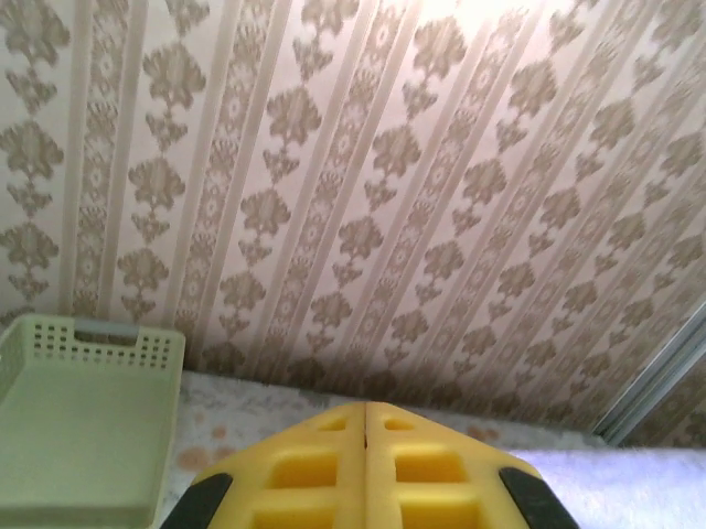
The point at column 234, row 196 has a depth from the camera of 0.57 m.
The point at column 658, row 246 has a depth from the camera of 0.73 m.
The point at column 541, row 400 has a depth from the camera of 0.89 m.
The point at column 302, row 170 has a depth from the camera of 0.57 m.
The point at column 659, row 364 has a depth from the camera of 0.87 m.
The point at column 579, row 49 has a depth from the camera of 0.54 m.
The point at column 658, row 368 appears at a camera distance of 0.87 m.
